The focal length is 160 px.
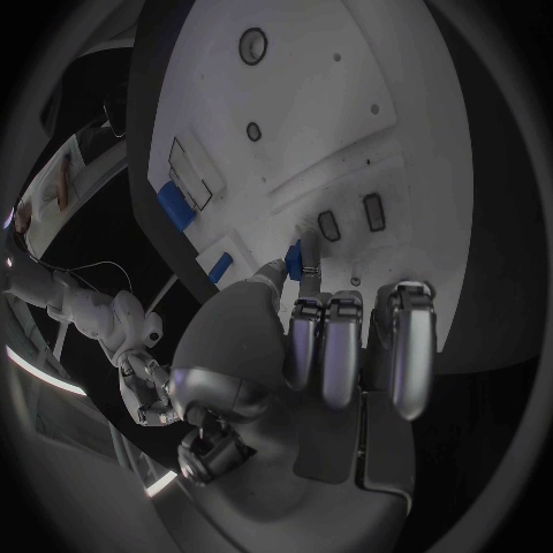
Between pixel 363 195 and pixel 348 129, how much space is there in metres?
0.03

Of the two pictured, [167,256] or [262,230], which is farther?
[167,256]

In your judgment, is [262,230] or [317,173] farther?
[262,230]

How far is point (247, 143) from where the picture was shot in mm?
101

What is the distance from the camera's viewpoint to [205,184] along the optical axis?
132mm

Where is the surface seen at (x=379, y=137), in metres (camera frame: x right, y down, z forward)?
(0.060, -0.067, 0.066)

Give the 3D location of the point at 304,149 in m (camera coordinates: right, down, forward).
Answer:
(0.017, -0.067, 0.087)

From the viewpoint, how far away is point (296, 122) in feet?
0.26

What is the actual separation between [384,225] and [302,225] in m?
0.06

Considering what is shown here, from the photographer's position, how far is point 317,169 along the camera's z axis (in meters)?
0.10

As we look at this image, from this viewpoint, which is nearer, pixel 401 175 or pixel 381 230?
pixel 401 175

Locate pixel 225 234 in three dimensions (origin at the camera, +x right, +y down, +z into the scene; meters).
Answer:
(-0.071, -0.048, 0.200)

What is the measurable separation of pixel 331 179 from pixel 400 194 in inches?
1.88

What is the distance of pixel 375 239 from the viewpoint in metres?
0.10

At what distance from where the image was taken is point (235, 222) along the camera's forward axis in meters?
0.18

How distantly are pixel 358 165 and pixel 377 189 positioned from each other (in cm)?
1.8

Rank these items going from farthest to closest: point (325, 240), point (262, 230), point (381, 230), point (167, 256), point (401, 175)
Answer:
1. point (167, 256)
2. point (262, 230)
3. point (325, 240)
4. point (381, 230)
5. point (401, 175)

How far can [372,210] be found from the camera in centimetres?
8.8

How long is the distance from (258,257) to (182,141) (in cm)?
13.7

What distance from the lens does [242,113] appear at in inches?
3.43

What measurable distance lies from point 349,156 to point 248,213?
10.9 centimetres

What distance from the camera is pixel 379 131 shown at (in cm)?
6.4

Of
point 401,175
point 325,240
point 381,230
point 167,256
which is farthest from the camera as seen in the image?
point 167,256
